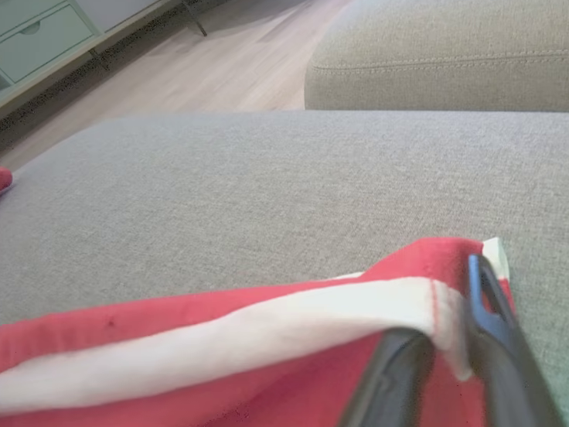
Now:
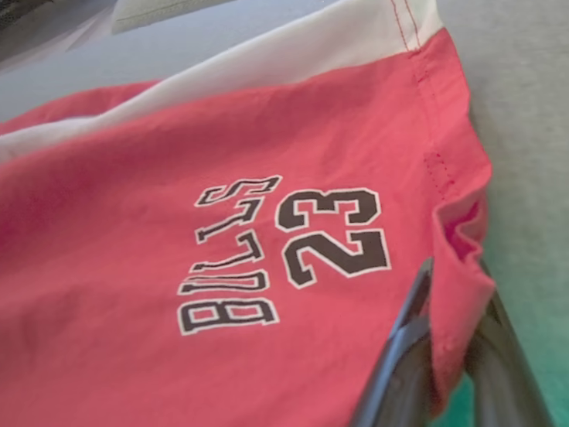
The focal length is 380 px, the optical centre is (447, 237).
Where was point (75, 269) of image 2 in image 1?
out of view
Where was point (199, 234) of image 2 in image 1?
out of view
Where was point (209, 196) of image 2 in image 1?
out of view
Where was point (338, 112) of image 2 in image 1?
out of view
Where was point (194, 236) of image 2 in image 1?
out of view
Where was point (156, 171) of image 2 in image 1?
out of view
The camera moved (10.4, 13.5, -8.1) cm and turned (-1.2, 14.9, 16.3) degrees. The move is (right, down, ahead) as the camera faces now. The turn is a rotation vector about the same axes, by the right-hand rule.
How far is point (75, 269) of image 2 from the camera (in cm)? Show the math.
Match in image 1: out of view, so can't triangulate
Depth ≈ 13.3 cm
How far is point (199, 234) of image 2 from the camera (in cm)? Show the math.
Match in image 1: out of view, so can't triangulate
Depth ≈ 13.0 cm
